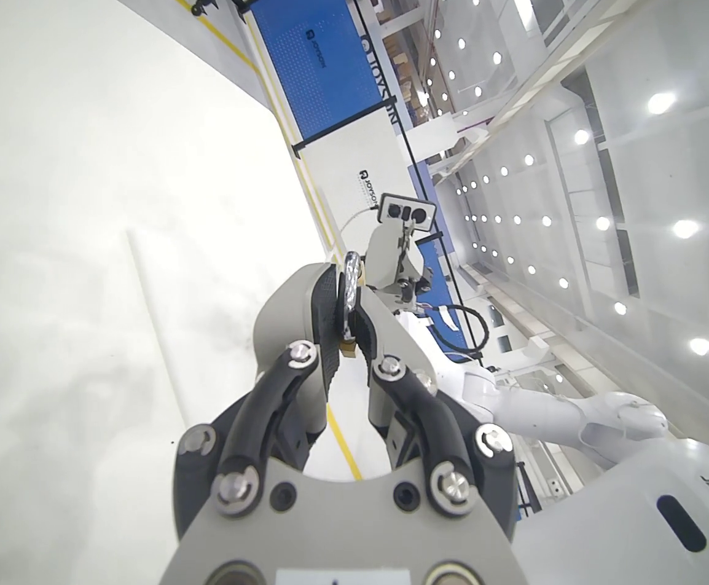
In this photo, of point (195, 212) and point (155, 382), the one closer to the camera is point (155, 382).
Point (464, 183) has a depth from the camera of 6.63 metres.
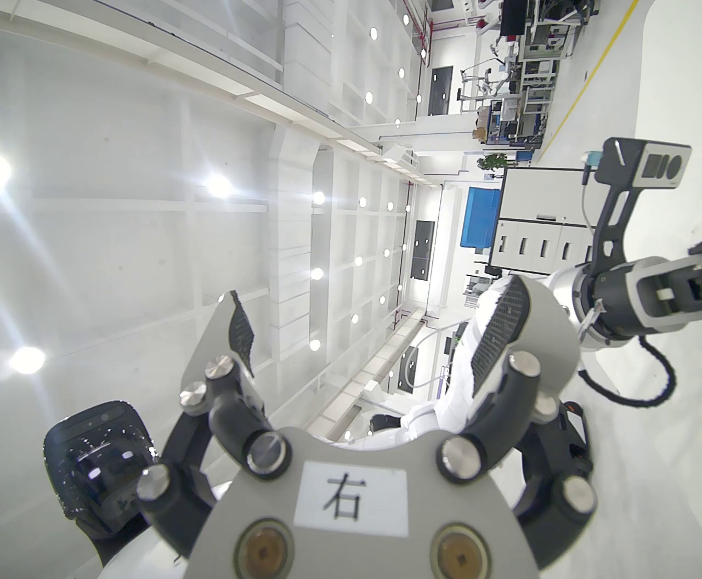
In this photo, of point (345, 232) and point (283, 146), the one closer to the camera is point (283, 146).
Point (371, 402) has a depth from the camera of 5.45 metres.
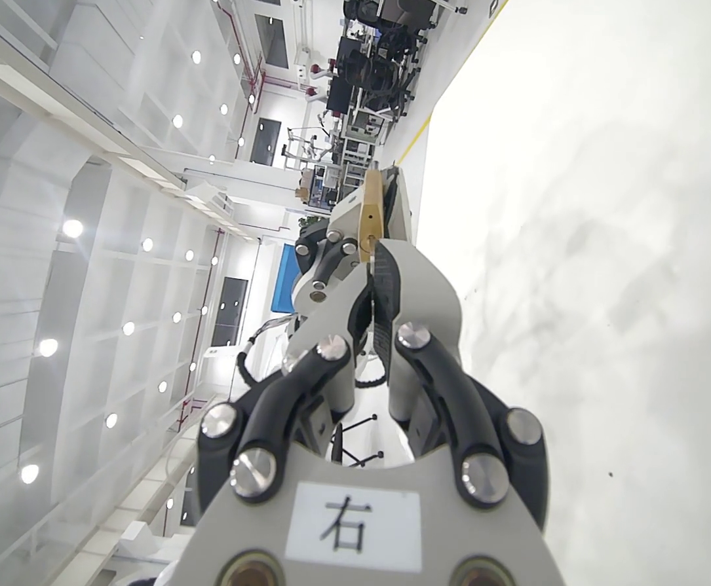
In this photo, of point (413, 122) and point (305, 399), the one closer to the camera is point (305, 399).
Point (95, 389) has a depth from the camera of 4.03 metres.
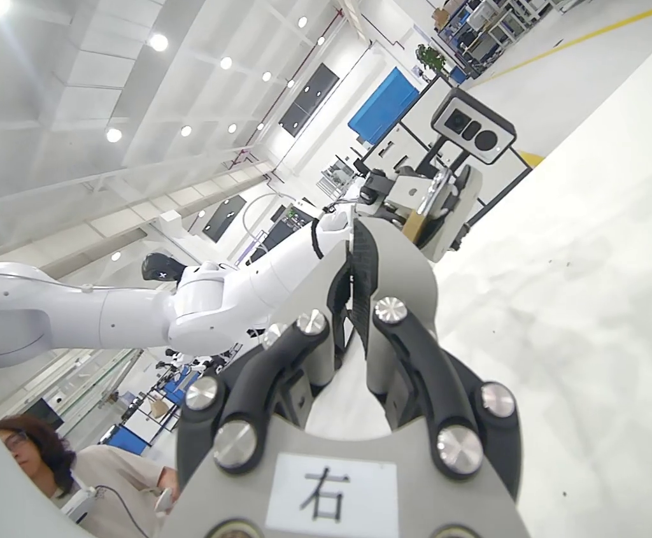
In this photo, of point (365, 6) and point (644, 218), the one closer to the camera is point (644, 218).
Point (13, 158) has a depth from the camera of 2.98 metres.
